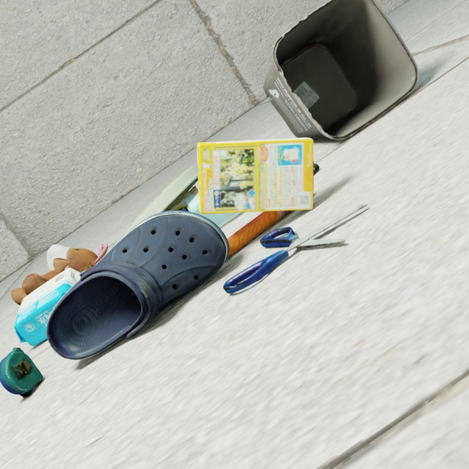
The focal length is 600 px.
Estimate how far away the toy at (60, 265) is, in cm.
117.9
